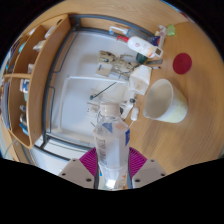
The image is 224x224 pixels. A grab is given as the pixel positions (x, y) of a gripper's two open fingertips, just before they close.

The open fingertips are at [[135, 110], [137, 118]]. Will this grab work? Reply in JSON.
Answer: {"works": false, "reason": "finger_hits_object"}

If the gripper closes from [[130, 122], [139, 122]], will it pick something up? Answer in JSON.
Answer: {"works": false, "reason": "slips"}

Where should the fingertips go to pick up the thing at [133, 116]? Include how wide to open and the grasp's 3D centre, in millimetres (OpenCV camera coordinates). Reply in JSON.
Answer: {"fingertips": [[135, 122], [137, 106]], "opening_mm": 76, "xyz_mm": [108, 14, 390]}

